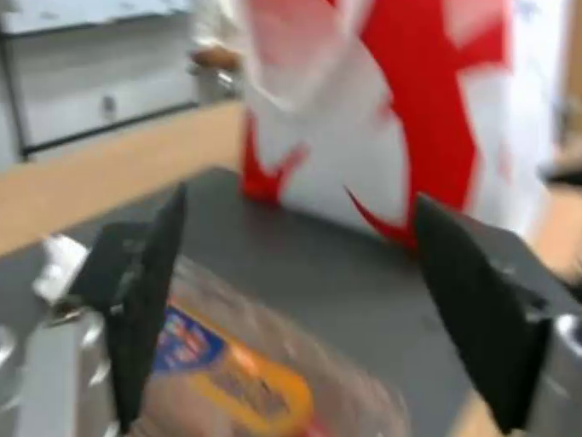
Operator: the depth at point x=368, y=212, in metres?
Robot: 0.374 metres.
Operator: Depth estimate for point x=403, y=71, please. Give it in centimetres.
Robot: 30.2 centimetres.
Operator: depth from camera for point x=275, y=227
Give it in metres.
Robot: 0.433 metres.
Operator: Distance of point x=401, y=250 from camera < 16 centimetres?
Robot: Nope.
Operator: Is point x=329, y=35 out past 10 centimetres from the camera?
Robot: Yep.
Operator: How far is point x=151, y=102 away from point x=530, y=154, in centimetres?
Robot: 315.6 centimetres.
